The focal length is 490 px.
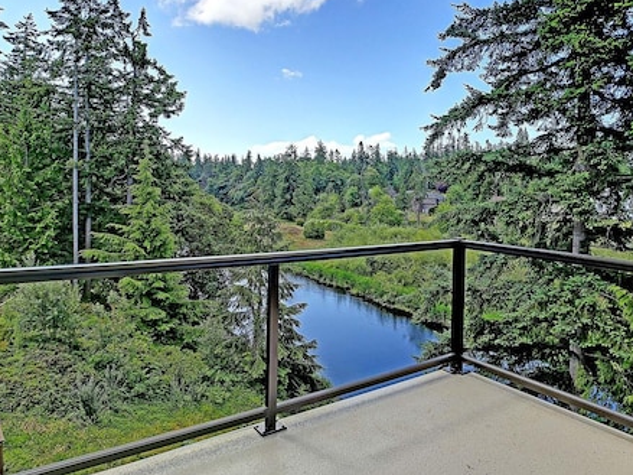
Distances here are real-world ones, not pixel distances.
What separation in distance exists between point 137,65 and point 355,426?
15.6 m

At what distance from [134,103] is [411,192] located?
9008 mm

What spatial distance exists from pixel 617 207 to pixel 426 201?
16.8ft

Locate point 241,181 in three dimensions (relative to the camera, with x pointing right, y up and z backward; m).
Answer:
(-2.86, 2.13, -18.49)

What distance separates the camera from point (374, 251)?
8.83 ft

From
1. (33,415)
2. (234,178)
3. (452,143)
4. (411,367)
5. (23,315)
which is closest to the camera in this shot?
(411,367)

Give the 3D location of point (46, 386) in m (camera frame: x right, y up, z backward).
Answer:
(-5.65, -3.11, -10.05)

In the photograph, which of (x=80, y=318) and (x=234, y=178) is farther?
(x=234, y=178)

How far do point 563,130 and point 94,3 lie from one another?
14.0m

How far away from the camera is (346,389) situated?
103 inches

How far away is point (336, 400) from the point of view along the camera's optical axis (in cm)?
284

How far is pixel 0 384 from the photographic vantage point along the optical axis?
970 centimetres

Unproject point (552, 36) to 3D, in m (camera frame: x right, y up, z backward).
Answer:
(3.17, 2.70, -6.81)

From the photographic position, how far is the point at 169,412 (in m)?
10.5

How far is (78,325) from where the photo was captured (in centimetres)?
1181

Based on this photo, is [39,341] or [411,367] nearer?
[411,367]

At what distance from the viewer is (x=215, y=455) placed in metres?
2.15

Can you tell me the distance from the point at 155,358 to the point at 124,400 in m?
1.51

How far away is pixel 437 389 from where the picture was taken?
304 cm

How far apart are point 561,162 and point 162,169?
37.1 feet

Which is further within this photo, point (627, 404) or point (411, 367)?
point (627, 404)

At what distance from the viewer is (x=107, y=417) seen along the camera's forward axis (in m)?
9.97

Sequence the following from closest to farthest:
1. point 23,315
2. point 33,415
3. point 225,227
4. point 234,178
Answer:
point 33,415
point 23,315
point 225,227
point 234,178
